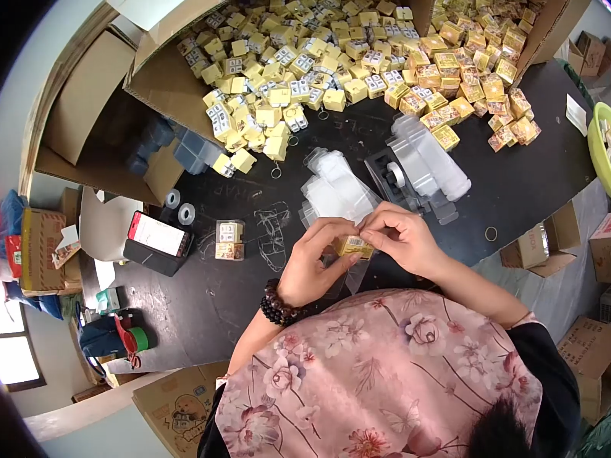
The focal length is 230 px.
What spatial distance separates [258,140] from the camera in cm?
50.3

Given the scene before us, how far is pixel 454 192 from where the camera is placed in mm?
374

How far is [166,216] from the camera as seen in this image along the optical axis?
1.680 feet

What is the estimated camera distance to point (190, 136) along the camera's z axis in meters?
0.54

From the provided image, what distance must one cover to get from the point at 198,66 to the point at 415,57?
0.53 metres

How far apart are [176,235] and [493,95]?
0.82 meters

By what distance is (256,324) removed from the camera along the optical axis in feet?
1.06

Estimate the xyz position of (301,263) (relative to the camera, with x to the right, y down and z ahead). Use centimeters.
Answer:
(-0.5, 4.3, 29.2)

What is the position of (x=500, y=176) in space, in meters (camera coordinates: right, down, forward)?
(0.437, -0.126, 0.384)

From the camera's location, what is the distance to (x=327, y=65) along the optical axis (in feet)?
1.47

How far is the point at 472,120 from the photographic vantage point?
0.41 m

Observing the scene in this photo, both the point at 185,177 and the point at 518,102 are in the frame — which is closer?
the point at 518,102

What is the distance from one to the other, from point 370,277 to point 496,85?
513 mm

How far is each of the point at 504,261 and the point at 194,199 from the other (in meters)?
1.27

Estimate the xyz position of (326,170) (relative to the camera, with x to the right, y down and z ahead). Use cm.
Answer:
(4.0, -11.5, 45.4)

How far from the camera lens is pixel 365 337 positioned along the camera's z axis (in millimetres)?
231

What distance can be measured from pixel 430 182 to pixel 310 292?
0.998 feet

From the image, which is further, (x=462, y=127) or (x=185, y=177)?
(x=185, y=177)

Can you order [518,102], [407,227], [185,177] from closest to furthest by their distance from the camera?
[407,227] → [518,102] → [185,177]

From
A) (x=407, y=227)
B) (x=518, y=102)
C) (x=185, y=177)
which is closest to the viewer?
(x=407, y=227)

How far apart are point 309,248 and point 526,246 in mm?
950

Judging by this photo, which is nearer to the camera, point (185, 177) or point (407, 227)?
point (407, 227)

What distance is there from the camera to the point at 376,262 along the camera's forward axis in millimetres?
442
